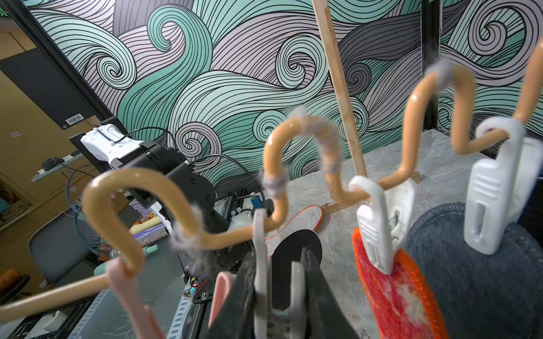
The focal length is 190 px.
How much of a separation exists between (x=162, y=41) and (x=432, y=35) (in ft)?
2.591

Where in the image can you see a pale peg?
(260, 234)

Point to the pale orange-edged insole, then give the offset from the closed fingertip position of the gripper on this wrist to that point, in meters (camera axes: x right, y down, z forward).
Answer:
[303, 217], offset (0.081, 0.089, 0.477)

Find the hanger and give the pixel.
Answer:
(138,176)

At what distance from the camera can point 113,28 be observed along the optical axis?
21.92 inches

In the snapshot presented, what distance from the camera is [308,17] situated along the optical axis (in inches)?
21.53

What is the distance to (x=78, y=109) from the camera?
663 millimetres

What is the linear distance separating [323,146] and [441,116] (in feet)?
2.462

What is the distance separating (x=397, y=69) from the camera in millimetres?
606

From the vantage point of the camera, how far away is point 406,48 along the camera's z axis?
1.901 feet

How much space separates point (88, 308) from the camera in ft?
2.015

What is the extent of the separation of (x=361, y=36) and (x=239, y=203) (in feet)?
2.198

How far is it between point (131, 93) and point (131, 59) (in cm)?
10.2

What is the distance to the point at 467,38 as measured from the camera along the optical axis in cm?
47.0

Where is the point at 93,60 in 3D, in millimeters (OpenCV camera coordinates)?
(-570, -313, 594)

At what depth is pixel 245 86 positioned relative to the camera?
2.063ft

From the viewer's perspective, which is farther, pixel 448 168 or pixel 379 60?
pixel 379 60

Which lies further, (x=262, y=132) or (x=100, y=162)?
(x=262, y=132)

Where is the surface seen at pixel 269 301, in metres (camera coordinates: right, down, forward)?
(-0.003, 0.052, 0.079)

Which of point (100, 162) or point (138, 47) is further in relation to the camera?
point (138, 47)
